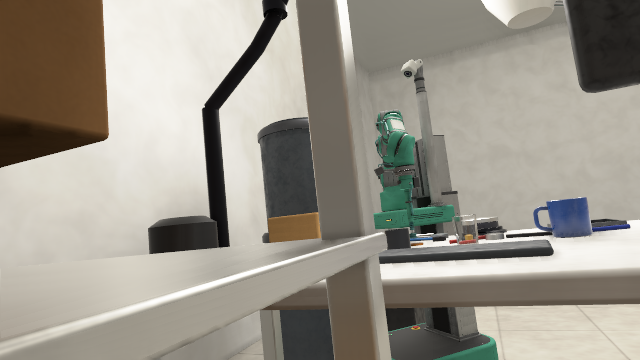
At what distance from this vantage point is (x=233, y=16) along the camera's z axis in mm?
3424

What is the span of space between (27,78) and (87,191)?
179.6cm

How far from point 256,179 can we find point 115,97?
1458 mm

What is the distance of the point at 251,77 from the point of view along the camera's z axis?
11.691 ft

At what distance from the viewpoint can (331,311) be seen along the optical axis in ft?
1.131

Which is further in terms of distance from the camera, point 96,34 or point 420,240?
point 420,240

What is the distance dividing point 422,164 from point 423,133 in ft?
0.691

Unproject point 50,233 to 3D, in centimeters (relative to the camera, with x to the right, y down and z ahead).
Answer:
(-121.8, 24.2, 170.5)

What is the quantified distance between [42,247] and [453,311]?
1.902 meters

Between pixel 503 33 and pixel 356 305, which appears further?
pixel 503 33

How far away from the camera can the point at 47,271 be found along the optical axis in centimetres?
33.3

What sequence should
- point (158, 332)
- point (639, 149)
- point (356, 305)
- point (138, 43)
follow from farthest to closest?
point (639, 149) → point (138, 43) → point (356, 305) → point (158, 332)

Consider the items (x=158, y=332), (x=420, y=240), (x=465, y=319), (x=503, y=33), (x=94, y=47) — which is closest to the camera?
(x=158, y=332)

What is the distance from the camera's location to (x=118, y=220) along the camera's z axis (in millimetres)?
2034

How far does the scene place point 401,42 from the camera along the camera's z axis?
693.4 centimetres

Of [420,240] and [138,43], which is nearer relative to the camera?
[420,240]

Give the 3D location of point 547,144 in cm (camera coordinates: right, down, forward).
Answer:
(410.2, -64.0, 680.4)

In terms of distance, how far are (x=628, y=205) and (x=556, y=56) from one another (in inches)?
112.22

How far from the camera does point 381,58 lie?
24.738 ft

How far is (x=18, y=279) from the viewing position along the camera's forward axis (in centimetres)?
26.4

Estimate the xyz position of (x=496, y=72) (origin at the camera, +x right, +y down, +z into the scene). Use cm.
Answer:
(337.1, -205.3, 720.7)

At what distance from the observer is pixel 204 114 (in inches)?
43.89

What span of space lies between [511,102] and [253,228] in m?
5.966
